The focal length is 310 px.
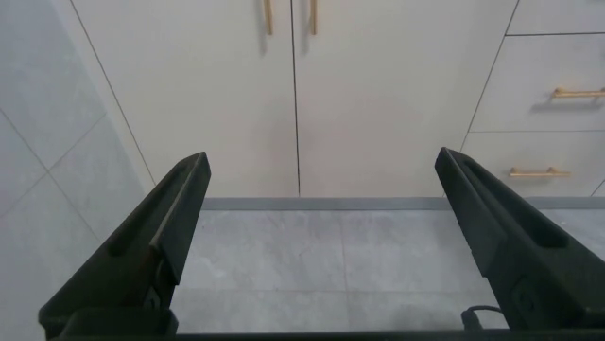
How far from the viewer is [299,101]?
2.259 feet

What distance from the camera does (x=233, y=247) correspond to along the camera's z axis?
911mm

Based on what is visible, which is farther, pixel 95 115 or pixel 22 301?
pixel 95 115

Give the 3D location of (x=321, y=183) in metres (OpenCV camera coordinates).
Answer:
(0.057, 0.030, 0.864)

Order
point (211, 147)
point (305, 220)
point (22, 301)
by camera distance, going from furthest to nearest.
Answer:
point (305, 220) → point (211, 147) → point (22, 301)

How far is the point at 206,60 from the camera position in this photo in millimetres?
622

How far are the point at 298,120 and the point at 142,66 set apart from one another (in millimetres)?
347

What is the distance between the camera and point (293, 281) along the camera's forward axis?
2.738ft

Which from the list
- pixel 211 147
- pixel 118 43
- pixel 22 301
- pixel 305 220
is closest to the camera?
pixel 22 301

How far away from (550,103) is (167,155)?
0.929 meters

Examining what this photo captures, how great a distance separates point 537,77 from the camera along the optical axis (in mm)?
654

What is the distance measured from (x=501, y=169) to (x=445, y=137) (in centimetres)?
21.7

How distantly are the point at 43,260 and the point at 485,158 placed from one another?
991 millimetres

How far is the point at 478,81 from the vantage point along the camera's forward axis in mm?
656

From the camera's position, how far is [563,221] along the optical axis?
941 millimetres

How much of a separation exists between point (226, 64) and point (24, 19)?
32.8 centimetres

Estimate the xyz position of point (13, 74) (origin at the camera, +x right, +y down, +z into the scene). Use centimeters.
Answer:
(-45.0, -15.2, 47.5)

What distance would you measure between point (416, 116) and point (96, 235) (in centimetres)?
76.2

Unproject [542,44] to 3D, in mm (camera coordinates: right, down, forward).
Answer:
(483, -256, 607)

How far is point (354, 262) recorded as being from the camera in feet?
2.856

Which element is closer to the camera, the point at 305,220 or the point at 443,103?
the point at 443,103

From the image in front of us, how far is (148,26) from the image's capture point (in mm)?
578

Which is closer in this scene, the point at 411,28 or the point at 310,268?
the point at 411,28
